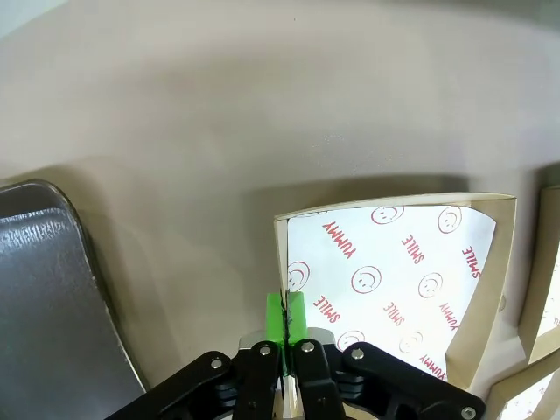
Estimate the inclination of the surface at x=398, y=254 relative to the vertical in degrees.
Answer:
89
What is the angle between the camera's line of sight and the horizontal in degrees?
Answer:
75
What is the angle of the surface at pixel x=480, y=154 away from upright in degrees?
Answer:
90
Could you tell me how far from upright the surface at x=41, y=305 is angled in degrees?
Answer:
90
